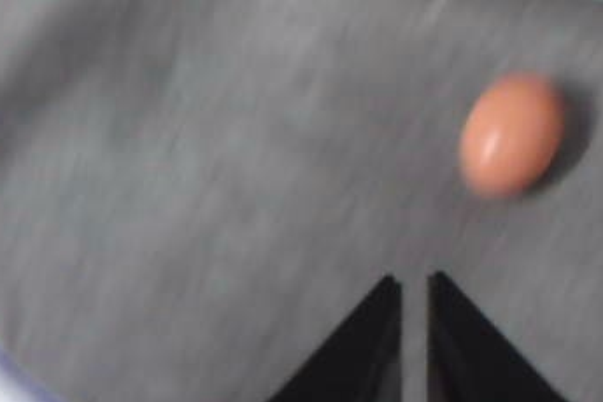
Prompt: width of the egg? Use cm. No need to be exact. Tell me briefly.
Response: It measures about 4 cm.

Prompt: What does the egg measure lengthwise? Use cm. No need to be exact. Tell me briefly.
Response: My estimate is 6 cm.

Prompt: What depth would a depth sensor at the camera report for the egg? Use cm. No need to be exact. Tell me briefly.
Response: Looks like 35 cm.

